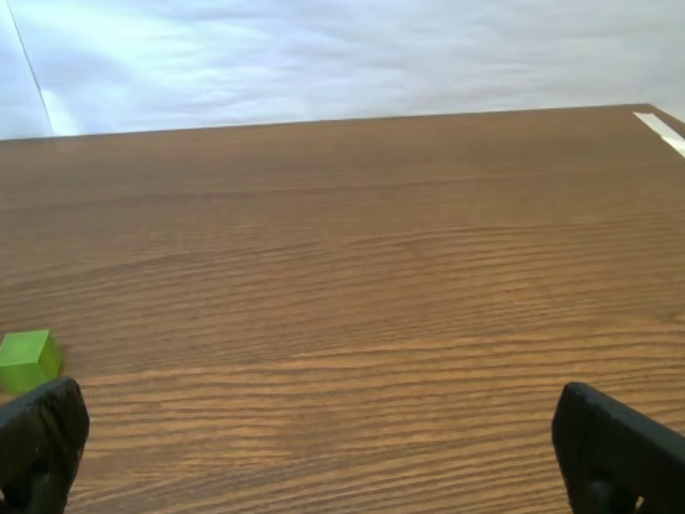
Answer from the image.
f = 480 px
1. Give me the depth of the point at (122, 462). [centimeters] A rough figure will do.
about 25 centimeters
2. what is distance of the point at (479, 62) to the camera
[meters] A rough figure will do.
about 0.61 meters
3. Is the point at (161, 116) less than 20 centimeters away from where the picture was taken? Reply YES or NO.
NO
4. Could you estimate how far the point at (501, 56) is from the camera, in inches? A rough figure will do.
about 24 inches
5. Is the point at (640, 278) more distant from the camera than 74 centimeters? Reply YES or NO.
NO
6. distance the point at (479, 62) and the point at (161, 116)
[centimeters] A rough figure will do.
about 40 centimeters
